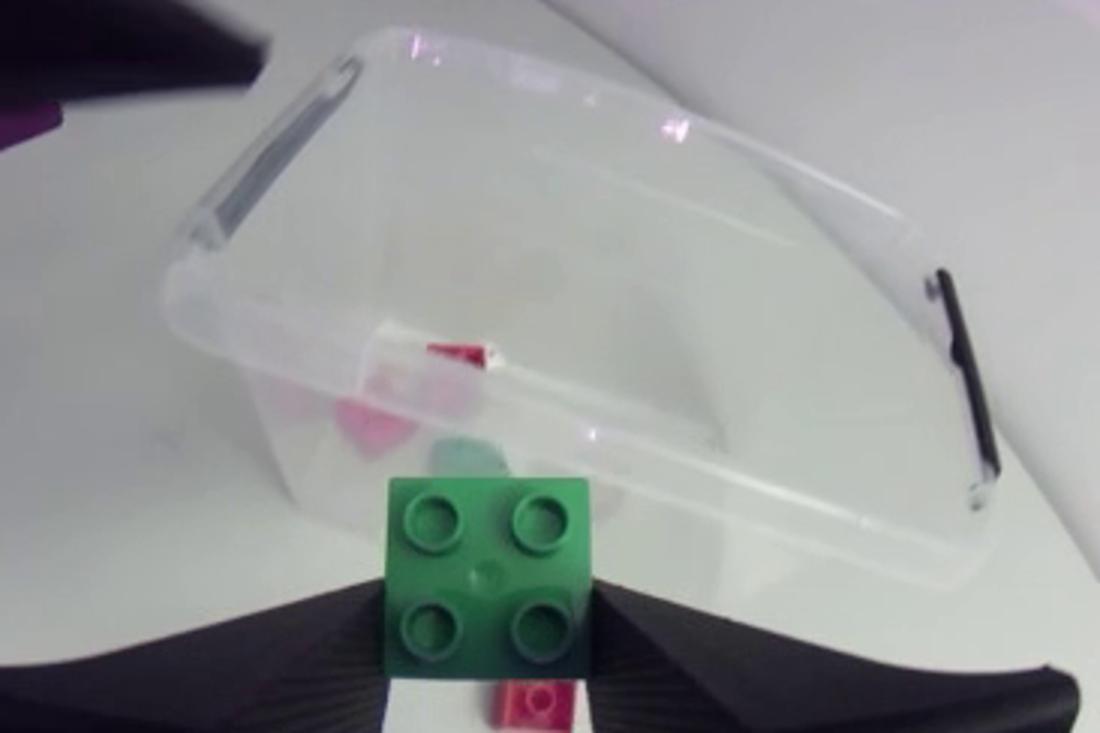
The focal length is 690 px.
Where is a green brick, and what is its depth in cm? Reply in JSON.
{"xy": [488, 569], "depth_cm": 10.3}
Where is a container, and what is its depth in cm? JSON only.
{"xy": [554, 244], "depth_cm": 33.7}
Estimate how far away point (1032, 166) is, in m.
0.385
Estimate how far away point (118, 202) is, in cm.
41.7
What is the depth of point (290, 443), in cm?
26.2
